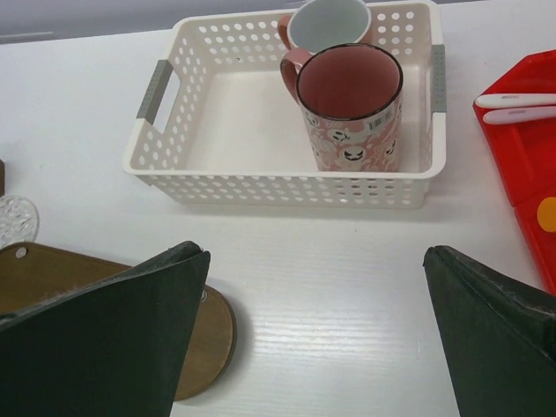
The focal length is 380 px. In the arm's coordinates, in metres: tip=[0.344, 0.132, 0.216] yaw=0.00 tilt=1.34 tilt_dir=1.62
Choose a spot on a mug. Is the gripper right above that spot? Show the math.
Mug: pixel (344, 81)
Where the gripper would land: (361, 329)
Gap right in the image: about 0.003 m
Gap up in the image: about 0.177 m
Image right, in the arm's axes = (cos(yaw), sin(yaw)) = (cos(0.00), sin(0.00)) = (1.000, 0.000)
Image up, in the arm's axes = (-sin(yaw), cos(yaw)) = (0.000, 1.000)
Move = gap right * image right + gap up * image up = 0.003 * (1.000, 0.000) + 0.177 * (0.000, 1.000) = (0.003, 0.177) m
New position = tip + move = (0.344, 0.132) + (0.003, 0.177) = (0.347, 0.309) m
Distance to move = sqrt(0.003^2 + 0.177^2) = 0.177 m
Lined up (within 0.02 m)? 0.177 >= 0.02, so no
